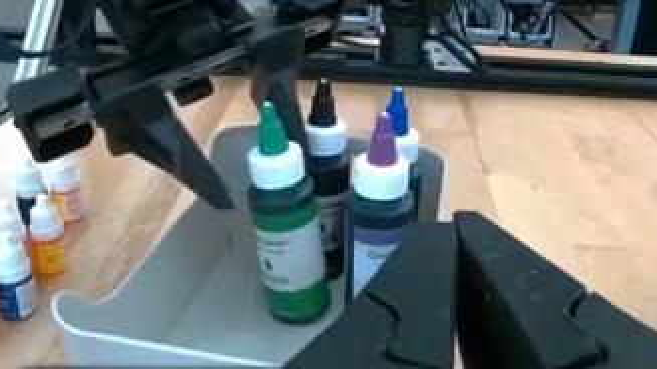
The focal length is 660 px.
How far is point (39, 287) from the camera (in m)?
0.369
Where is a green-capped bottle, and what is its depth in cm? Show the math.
Location: (280, 193)
Edge pixels: (253, 217), (317, 207)
Span in the image = √((317 - 253)² + (217 - 207)²) = 65 px
Real span ≈ 3.2 cm
Depth = focal length · real span / span in the image = 660 · 3.2 / 65 = 32.5 cm
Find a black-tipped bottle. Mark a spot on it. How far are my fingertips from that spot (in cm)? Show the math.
Where the fingertips would meet: at (452, 238), depth ≈ 10.9 cm
Black-tipped bottle: at (326, 129), depth ≈ 35.2 cm
Ahead = object depth - fingertip depth = 35.2 - 10.9 = 24.3 cm
Right of the fingertips ≈ -4.4 cm
Down from the fingertips ≈ -1.7 cm
Total distance = √(ahead² + right² + down²) = √(24.3² + (-4.4)² + (-1.7)²) = 24.8 cm
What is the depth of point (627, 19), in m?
2.523
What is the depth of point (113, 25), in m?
0.336
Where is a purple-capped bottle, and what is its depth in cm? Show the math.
Location: (382, 199)
Edge pixels: (350, 205), (412, 208)
Span in the image = √((412 - 350)² + (208 - 205)²) = 62 px
Real span ≈ 3.0 cm
Depth = focal length · real span / span in the image = 660 · 3.0 / 62 = 31.9 cm
